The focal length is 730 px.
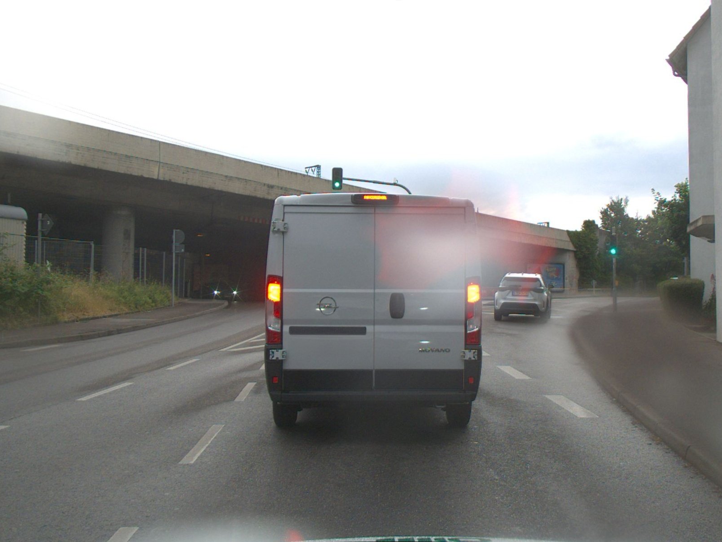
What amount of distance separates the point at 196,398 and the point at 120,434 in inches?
80.8

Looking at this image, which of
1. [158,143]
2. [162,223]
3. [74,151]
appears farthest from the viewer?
[162,223]

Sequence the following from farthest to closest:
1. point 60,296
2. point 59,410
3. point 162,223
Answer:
point 162,223, point 60,296, point 59,410

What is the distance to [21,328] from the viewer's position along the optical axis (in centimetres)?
1907

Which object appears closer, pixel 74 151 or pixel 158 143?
pixel 74 151

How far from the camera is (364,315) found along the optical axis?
6654 mm

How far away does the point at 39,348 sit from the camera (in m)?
16.1

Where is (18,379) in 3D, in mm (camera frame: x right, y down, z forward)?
(-4969, 1506, 10852)

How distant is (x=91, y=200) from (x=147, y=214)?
5.82 m

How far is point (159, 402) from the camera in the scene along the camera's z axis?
887 cm

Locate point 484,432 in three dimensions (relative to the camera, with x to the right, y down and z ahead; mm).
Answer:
(1142, 1412, 6666)

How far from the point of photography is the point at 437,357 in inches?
262

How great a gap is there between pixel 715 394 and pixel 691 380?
977 mm

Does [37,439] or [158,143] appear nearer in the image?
[37,439]

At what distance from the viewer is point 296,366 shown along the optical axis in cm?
667

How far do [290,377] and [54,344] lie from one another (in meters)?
12.2

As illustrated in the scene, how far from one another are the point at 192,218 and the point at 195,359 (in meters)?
30.1

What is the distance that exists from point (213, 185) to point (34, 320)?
60.4ft

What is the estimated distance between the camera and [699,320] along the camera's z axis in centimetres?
2062

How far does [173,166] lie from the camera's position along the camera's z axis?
35702 millimetres

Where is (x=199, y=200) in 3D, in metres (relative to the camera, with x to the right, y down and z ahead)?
(-8.76, -3.65, 40.03)

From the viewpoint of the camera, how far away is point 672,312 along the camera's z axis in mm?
21260

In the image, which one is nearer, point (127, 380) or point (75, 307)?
point (127, 380)
